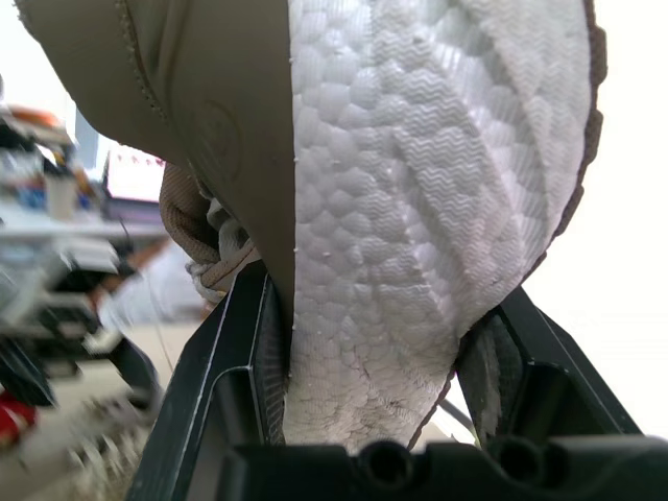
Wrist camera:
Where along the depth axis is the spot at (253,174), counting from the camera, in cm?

~6.6 cm

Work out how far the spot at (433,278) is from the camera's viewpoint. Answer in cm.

~6.1 cm

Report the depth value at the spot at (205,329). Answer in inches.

~2.7 in

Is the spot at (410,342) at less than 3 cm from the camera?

no

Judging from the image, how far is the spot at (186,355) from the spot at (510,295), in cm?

~5.5 cm

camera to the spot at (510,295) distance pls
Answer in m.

~0.070 m

